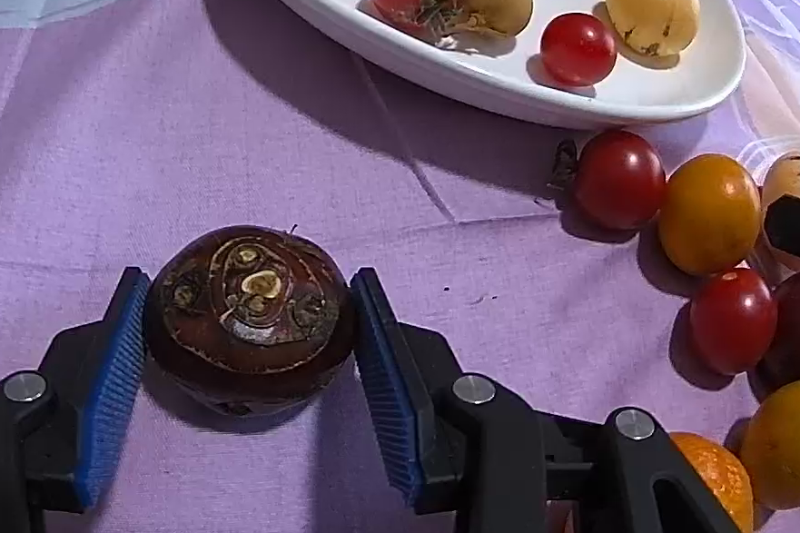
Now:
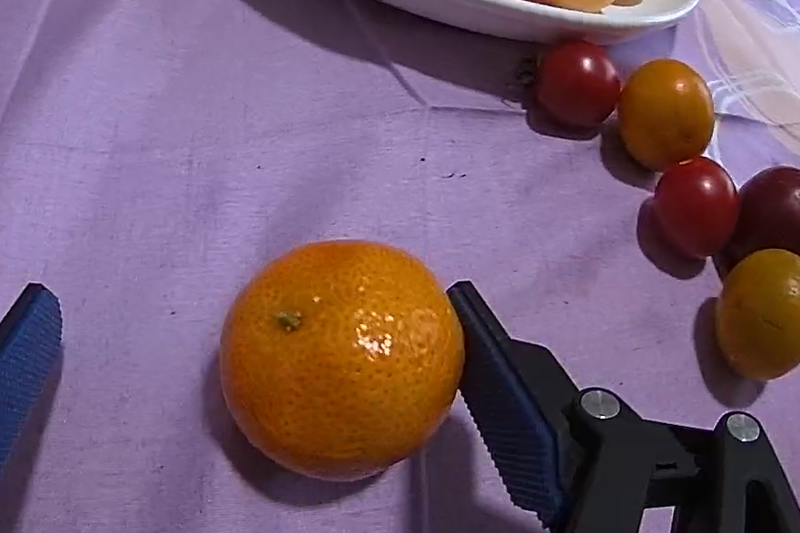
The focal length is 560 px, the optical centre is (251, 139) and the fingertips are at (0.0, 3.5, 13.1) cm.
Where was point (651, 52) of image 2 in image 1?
[692, 132]
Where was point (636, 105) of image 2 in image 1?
[681, 210]
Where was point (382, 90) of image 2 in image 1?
[405, 197]
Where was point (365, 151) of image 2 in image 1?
[385, 280]
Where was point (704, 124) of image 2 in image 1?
[751, 233]
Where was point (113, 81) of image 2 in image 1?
[94, 175]
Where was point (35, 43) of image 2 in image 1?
[4, 118]
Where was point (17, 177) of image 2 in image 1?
out of view
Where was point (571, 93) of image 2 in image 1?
[613, 193]
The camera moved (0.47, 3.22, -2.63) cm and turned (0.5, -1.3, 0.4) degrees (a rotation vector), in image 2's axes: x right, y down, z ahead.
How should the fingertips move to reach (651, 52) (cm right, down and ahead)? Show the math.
Same point in image 1: (692, 132)
Lens distortion: too large to triangulate
Estimated depth ≈ 20.5 cm
Right of the camera ≈ 18.2 cm
Down from the camera ≈ -4.0 cm
Offset = (right, down, depth) - fingertips = (18.2, -4.0, 20.5) - (0.0, 3.5, 13.1) = (18.2, -7.5, 7.4) cm
If I closed now, would that point be between the fingertips? no
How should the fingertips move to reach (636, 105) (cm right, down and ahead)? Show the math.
Same point in image 1: (681, 210)
Lens distortion: too large to triangulate
Estimated depth ≈ 15.0 cm
Right of the camera ≈ 12.4 cm
Down from the camera ≈ -1.1 cm
Offset = (right, down, depth) - fingertips = (12.4, -1.1, 15.0) - (0.0, 3.5, 13.1) = (12.4, -4.6, 1.9) cm
If I closed now, would that point be between the fingertips? no
